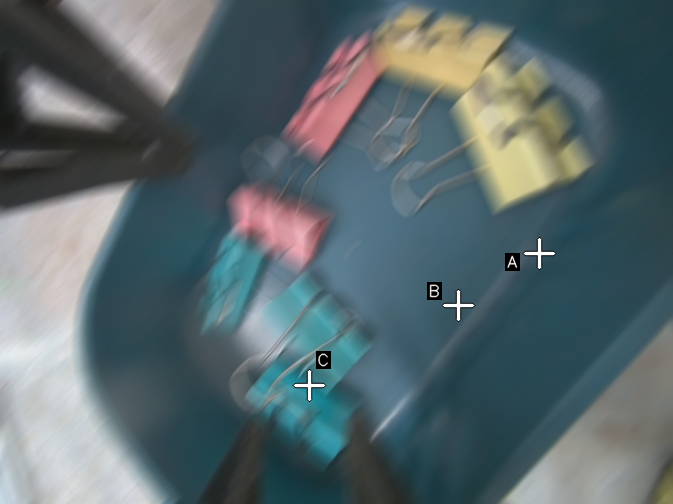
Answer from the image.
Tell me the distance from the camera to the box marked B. 14.2cm
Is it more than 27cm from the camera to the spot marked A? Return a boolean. False
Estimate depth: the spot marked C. 14.7cm
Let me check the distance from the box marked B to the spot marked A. 3.9cm
